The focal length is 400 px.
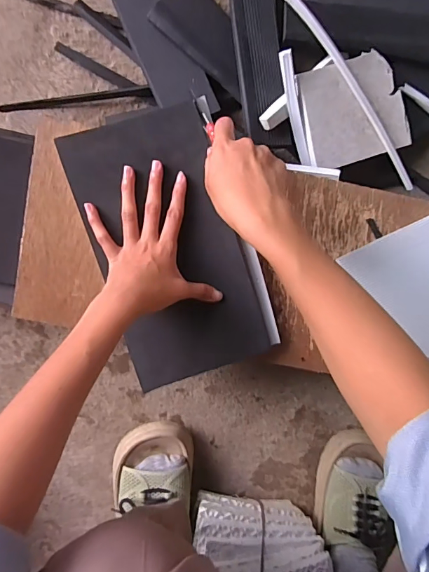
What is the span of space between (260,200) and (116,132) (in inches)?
7.51

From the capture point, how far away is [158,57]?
1.539ft

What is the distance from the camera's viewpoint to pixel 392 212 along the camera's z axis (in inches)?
18.61

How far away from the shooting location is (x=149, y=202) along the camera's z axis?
0.419 m

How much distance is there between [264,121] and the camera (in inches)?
17.80

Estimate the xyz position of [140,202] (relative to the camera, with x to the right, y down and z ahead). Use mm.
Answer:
(-77, -87, 421)

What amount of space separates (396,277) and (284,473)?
0.328 meters

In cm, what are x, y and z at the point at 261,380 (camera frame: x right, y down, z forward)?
(6.5, 13.2, 56.1)

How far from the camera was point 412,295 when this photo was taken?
447 millimetres

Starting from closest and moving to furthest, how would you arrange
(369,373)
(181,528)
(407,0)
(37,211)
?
(369,373) < (181,528) < (37,211) < (407,0)

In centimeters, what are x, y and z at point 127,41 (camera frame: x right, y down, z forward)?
(-10.4, -29.3, 48.2)

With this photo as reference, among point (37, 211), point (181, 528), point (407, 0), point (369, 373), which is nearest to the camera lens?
point (369, 373)

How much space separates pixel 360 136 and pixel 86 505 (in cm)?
60.5

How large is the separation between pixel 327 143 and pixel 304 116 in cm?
4.1

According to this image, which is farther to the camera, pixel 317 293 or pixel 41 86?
pixel 41 86

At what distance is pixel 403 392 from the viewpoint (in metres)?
0.268

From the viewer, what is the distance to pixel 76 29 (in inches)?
18.93

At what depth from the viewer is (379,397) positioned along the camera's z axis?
0.279m

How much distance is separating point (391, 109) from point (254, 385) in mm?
389

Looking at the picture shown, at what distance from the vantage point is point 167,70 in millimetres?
471

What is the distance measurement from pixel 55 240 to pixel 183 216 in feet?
0.485

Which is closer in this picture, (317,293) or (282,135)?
(317,293)

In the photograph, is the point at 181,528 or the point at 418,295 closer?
the point at 181,528
